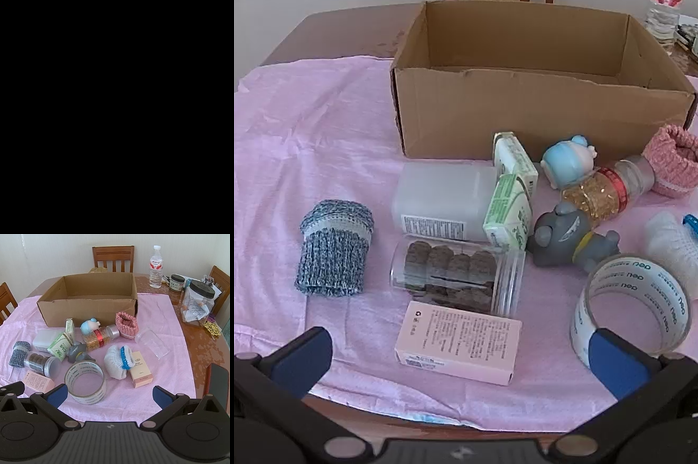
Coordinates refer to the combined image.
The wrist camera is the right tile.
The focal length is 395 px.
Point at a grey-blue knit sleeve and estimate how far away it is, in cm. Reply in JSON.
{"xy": [336, 253], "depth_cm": 28.6}
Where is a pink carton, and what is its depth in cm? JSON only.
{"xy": [460, 341], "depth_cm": 24.6}
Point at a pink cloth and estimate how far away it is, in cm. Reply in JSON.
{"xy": [255, 200], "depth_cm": 36.5}
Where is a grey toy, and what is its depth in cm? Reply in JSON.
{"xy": [566, 237], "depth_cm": 28.8}
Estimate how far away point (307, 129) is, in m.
0.428
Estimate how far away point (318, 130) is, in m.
0.430
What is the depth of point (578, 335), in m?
0.257
